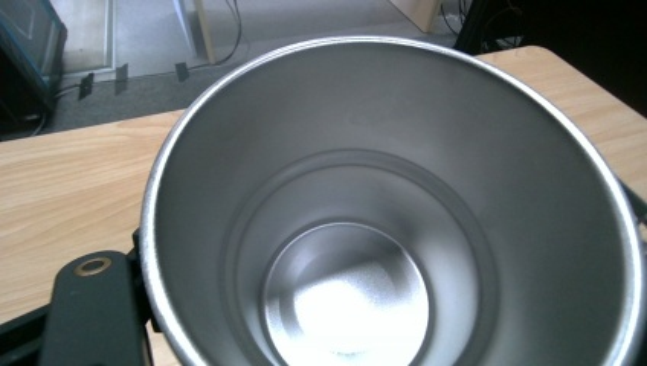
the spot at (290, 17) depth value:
1.753m
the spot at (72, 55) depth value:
1.492m
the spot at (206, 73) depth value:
1.448m
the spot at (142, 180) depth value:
0.308m
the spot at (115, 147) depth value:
0.332m
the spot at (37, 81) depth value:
1.204m
